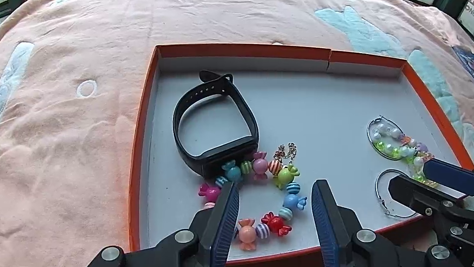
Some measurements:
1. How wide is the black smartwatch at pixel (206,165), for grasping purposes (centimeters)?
about 6.5cm
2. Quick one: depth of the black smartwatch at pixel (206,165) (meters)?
about 0.161m
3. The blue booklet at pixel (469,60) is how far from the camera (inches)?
about 17.1in
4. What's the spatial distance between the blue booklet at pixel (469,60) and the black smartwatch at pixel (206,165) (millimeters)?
about 573mm
